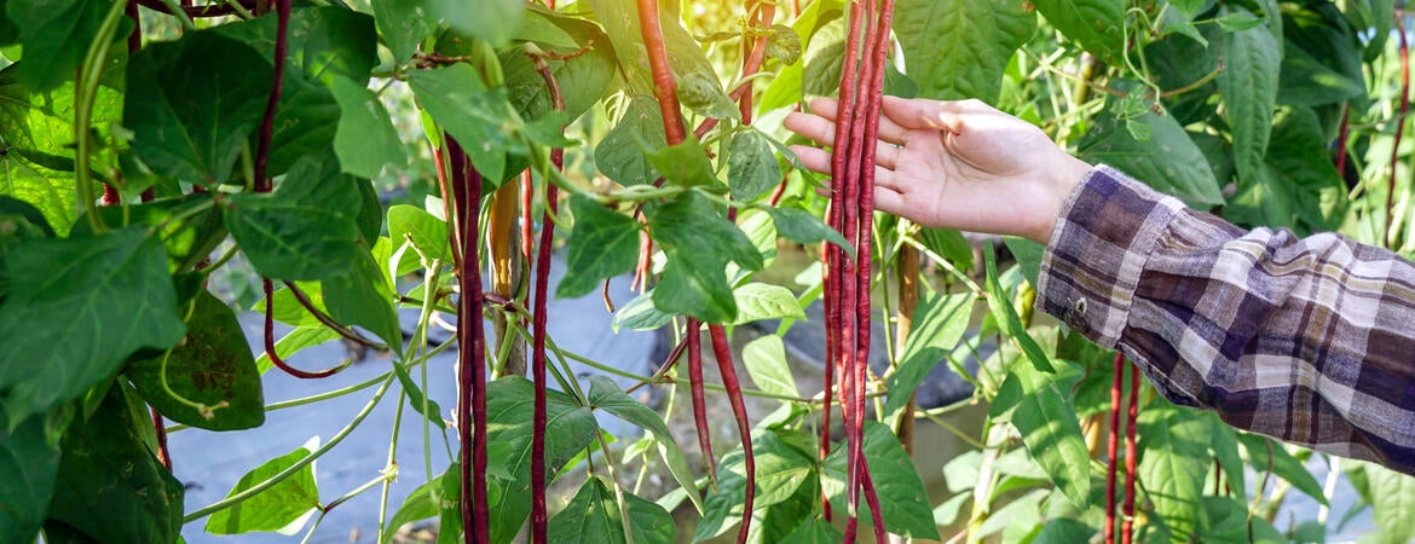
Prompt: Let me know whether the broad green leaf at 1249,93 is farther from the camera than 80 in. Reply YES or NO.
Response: NO.

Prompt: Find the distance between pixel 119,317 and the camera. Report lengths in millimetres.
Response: About 495 mm.

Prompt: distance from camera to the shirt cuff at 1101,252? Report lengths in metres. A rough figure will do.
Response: I'd estimate 0.89 m.

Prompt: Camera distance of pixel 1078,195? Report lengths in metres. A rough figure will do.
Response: 0.88 m from the camera.

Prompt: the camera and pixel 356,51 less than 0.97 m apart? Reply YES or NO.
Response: YES.

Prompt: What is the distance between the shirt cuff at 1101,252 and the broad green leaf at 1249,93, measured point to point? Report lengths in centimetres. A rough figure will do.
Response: About 19 cm apart.

